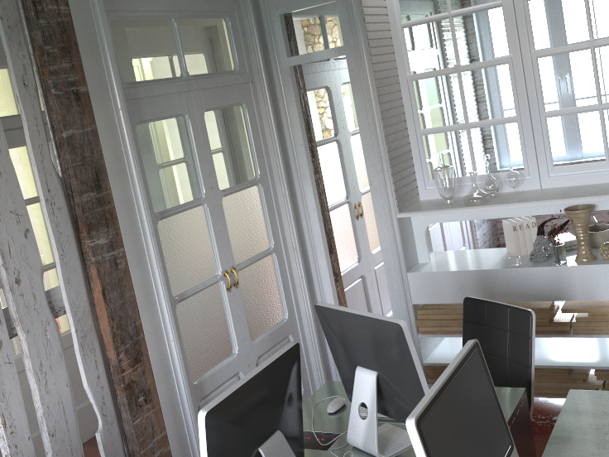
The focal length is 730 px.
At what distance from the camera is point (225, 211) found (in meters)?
3.94

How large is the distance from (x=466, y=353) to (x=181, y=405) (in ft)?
6.14

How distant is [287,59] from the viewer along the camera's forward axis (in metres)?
4.22

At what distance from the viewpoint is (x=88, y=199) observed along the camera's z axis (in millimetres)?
3083

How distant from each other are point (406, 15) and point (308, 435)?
2.49 metres

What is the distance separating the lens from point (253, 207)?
164 inches

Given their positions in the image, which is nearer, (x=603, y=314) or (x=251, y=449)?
(x=251, y=449)

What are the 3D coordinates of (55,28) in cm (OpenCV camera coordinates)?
(-101, -81, 298)

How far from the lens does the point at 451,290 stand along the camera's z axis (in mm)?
4080

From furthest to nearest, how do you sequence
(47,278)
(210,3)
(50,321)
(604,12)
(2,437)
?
(47,278)
(210,3)
(604,12)
(50,321)
(2,437)

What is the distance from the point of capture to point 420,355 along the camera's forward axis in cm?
428

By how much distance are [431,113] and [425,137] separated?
144 mm

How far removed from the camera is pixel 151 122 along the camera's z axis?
3501 mm

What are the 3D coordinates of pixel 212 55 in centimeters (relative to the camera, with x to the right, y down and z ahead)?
(-50, -93, 393)

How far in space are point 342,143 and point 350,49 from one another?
3.70 feet

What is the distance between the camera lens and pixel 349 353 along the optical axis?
8.47 feet

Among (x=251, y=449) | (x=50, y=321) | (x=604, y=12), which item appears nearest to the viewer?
(x=251, y=449)

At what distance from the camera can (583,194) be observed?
144 inches

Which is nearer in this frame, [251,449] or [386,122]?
[251,449]

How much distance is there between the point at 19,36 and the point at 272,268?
6.37ft

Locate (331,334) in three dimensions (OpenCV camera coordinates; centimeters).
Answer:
(10, 38, 265)

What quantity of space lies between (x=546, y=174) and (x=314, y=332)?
1650 millimetres

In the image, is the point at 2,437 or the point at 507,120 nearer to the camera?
the point at 2,437
